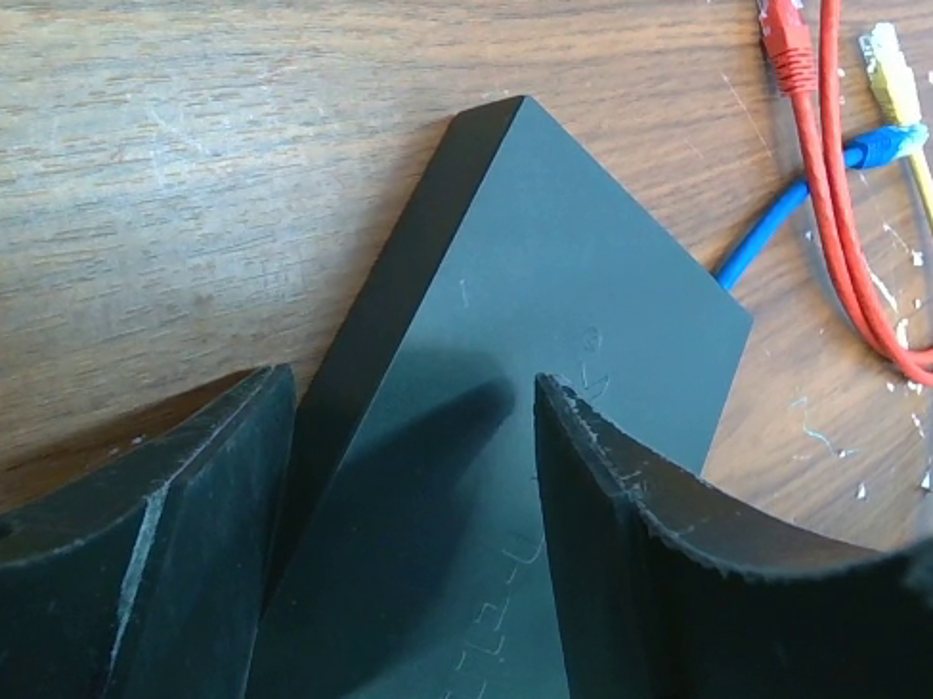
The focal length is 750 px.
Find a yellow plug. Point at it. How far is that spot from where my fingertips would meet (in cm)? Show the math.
Where the fingertips would meet: pixel (410, 387), depth ≈ 14.8 cm
Yellow plug: pixel (891, 81), depth ≈ 29.1 cm
Ahead = object depth - fingertip depth = 29.1 - 14.8 = 14.3 cm
Right of the fingertips ≈ 18.1 cm
Down from the fingertips ≈ -9.6 cm
Straight-line distance = sqrt(ahead^2 + right^2 + down^2) = sqrt(14.3^2 + 18.1^2 + (-9.6)^2) = 25.0 cm
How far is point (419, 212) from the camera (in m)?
0.163
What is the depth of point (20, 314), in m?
0.125
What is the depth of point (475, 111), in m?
0.170
